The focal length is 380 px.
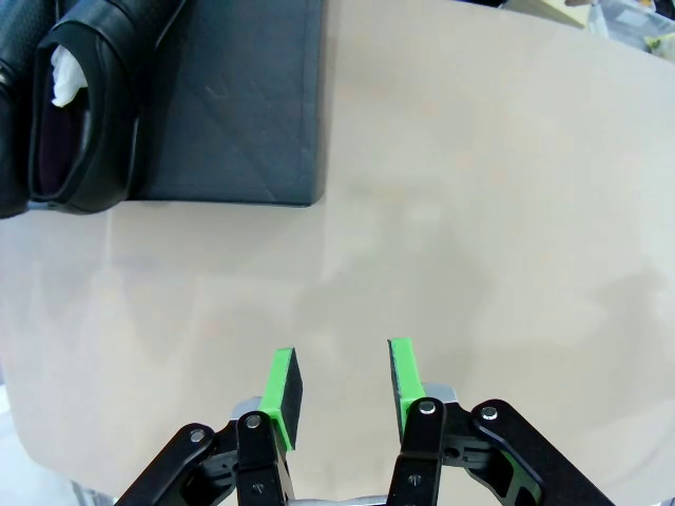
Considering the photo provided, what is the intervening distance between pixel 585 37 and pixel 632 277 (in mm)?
262

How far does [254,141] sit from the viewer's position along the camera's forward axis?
263 millimetres

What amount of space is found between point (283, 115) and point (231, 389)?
256mm

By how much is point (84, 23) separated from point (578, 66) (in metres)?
0.43

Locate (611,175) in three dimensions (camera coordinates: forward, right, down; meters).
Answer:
(0.312, 0.273, -0.084)

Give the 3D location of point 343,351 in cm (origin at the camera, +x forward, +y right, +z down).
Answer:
(34.0, 0.2, 8.4)

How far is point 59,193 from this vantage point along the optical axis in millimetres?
189

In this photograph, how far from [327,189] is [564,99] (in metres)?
0.25

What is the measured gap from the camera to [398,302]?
1.096 ft

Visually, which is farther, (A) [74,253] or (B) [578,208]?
(A) [74,253]

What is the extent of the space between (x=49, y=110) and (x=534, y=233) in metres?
0.41

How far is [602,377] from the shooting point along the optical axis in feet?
1.07

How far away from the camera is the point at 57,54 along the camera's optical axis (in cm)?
18.1

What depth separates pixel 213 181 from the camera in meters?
0.27

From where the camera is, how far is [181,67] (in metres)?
0.25

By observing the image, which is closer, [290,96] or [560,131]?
[290,96]

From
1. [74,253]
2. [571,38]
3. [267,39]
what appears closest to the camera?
[267,39]

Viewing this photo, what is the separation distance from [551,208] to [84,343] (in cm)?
50.8

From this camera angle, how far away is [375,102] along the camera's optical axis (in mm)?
323

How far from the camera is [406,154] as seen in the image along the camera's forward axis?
1.066 ft

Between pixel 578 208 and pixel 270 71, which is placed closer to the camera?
pixel 270 71

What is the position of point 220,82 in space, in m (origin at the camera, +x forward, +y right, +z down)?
(0.251, -0.088, -0.129)

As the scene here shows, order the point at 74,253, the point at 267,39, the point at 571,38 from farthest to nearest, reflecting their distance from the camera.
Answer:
the point at 74,253
the point at 571,38
the point at 267,39
